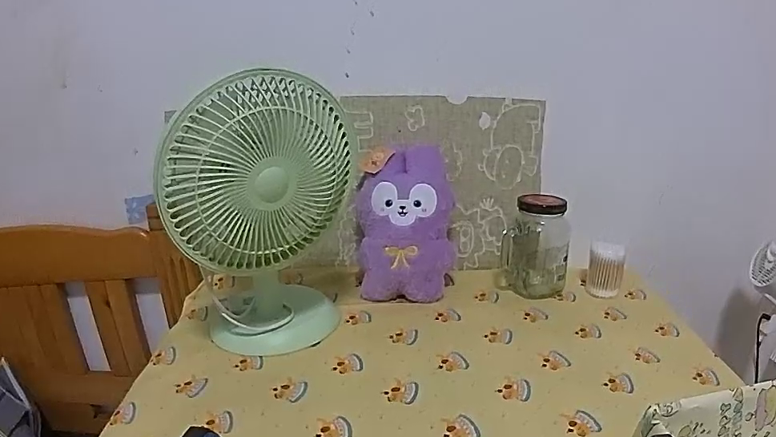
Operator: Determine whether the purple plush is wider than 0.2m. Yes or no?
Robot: No
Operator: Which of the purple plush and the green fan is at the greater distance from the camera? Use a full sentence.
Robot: Between the green fan and the purple plush, the one that lies farther from the camera is the purple plush.
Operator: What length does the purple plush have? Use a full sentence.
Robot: The true length of the purple plush, not its pixel size, is 0.218m.
